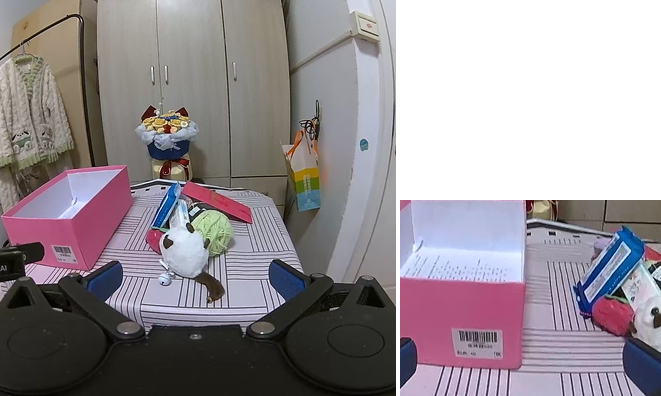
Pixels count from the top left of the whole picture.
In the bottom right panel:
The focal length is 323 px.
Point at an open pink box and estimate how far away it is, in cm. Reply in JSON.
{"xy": [434, 301], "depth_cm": 29.0}
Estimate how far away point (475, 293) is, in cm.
28.5
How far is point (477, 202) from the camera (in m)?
0.534
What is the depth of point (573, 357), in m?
0.350
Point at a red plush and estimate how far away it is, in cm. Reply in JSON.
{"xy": [609, 313], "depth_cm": 38.2}
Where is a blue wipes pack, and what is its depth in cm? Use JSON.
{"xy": [612, 262], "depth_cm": 42.2}
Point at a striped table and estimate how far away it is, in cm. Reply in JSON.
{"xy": [548, 388], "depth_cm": 30.9}
